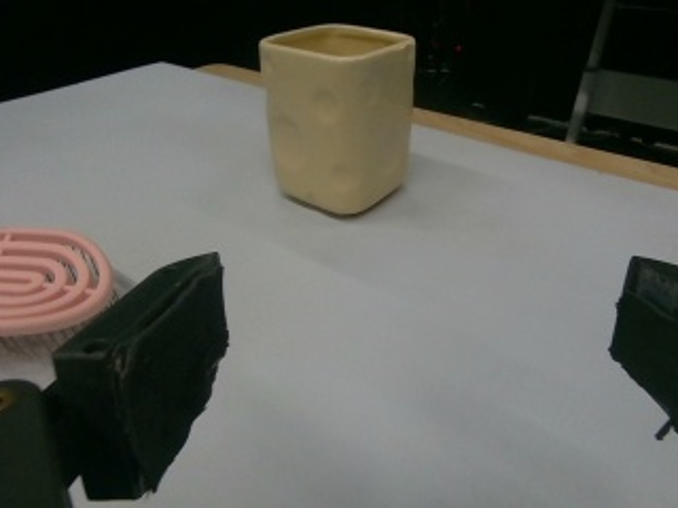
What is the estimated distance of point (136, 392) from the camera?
2.61 inches

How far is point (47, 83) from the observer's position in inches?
45.06

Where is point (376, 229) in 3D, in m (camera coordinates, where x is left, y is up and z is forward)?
(-0.026, 0.017, 0.315)

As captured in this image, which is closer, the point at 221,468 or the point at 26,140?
the point at 221,468

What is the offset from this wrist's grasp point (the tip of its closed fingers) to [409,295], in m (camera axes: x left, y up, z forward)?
(-0.024, -0.015, 0.150)

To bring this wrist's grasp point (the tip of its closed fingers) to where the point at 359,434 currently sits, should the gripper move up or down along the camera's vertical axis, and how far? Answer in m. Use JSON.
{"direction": "down", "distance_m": 0.068}

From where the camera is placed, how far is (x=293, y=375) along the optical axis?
0.219m

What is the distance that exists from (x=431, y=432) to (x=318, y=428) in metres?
0.048

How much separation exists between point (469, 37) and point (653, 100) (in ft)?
2.276

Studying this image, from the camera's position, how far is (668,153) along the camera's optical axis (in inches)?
65.65

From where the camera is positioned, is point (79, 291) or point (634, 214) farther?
point (634, 214)

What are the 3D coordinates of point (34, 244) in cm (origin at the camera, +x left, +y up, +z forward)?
(15.7, 0.5, 24.8)

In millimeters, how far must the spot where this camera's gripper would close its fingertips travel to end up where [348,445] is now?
105

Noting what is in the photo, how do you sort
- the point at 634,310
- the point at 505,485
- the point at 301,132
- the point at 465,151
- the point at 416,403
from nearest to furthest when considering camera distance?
1. the point at 634,310
2. the point at 505,485
3. the point at 416,403
4. the point at 301,132
5. the point at 465,151

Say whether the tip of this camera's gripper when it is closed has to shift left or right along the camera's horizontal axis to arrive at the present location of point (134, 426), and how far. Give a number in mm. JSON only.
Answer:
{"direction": "left", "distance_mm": 45}

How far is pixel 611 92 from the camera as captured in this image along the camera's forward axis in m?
1.455

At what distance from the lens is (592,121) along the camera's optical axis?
5.352 ft

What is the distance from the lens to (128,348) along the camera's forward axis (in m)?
0.065

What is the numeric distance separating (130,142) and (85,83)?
0.217 m

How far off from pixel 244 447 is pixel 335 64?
0.664 ft

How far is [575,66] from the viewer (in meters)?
1.491

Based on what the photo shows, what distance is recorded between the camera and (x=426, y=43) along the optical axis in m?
1.713

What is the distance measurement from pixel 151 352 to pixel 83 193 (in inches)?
13.64

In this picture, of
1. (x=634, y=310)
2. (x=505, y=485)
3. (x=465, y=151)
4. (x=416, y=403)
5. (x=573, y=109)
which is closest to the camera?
(x=634, y=310)

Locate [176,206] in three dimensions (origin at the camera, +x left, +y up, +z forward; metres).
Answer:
(0.119, 0.035, 0.347)

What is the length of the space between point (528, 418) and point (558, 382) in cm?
2.7
